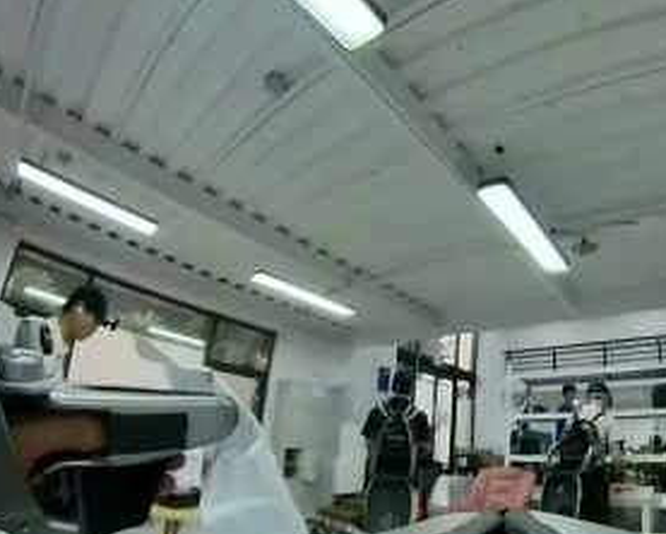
Q: Which has the larger distance to the camera, the point at 364,273 or the point at 203,309?
A. the point at 364,273
B. the point at 203,309
A: B
Q: Which has the larger distance to the camera, the point at 414,256 or the point at 551,107?
A. the point at 414,256
B. the point at 551,107
A: A
Q: Which has the larger distance to the camera, the point at 294,37 or the point at 429,304?
A. the point at 429,304
B. the point at 294,37
A: A
Q: What's the z-distance of the point at 188,311 from the camera?
A. 2.43 m
B. 0.53 m
C. 1.13 m
D. 5.22 m
A: D
Q: how far is it the point at 294,37 to the point at 188,311
A. 4.15 m
B. 1.38 m
C. 2.39 m
A: A
Q: Estimate, in the real 3D scene, the distance from the point at 414,256 to the point at 429,304.
A. 1.27 m
B. 2.20 m
A: A
